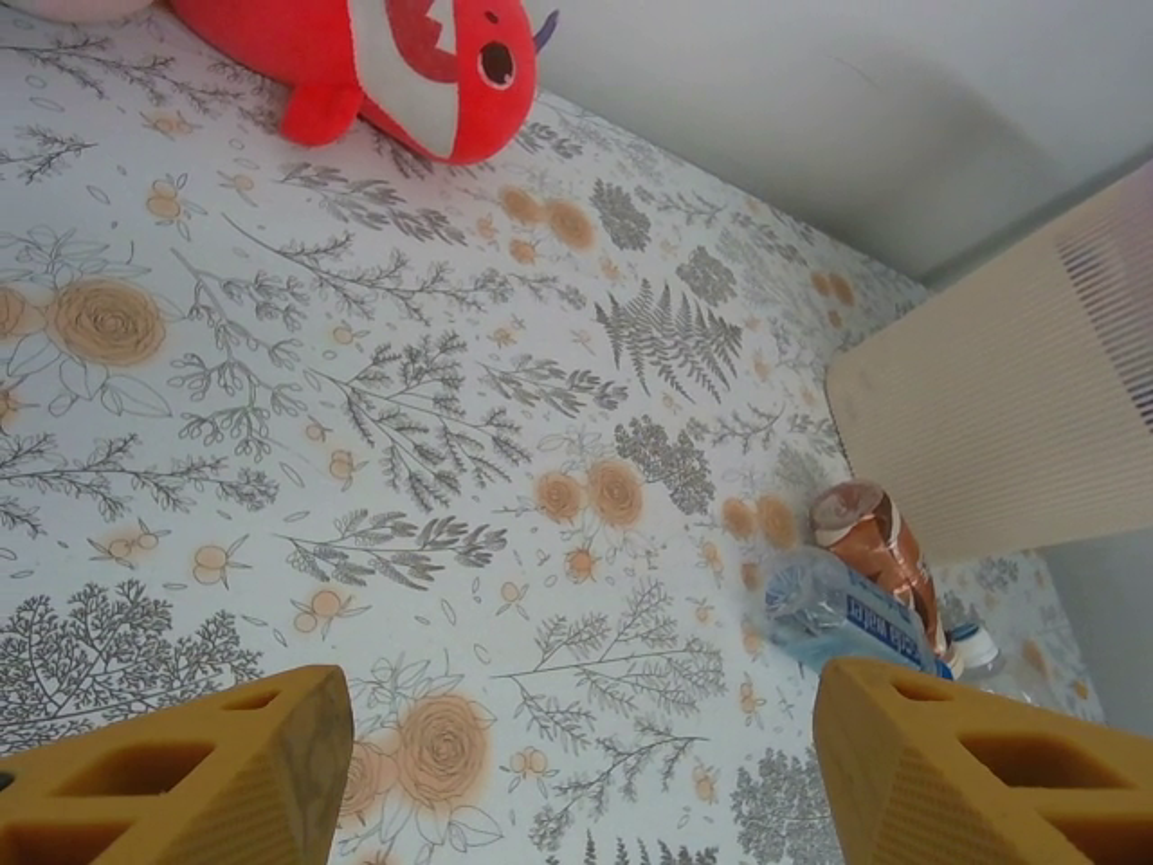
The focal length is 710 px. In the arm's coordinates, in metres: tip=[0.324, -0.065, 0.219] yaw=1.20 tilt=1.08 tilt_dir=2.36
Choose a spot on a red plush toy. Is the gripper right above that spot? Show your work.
Red plush toy: at (438, 72)
Going straight down, the gripper lands at: (221, 775)
Error right in the picture ~ 0.020 m
Error up in the picture ~ 0.319 m
Picture right, in the arm's axes = (cos(yaw), sin(yaw)) = (cos(1.20), sin(1.20)) = (0.362, 0.932)
Picture up, in the arm's axes = (-sin(yaw), cos(yaw)) = (-0.932, 0.362)
Move = error right * picture right + error up * picture up = 0.020 * (0.362, 0.932) + 0.319 * (-0.932, 0.362) = (-0.290, 0.134) m
Target = tip + move = (0.324, -0.065) + (-0.290, 0.134) = (0.034, 0.069) m
Distance to move = sqrt((-0.290)**2 + 0.134**2) = 0.319 m
Lined up (within 0.02 m)? 0.319 >= 0.02, so no
